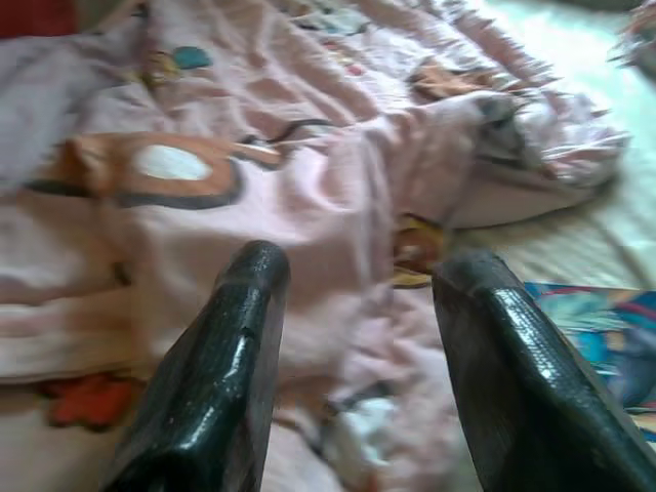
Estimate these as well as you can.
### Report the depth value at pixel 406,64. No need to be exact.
64 cm, roughly.

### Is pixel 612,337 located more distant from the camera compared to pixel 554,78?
no

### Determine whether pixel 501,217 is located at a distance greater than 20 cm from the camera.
yes

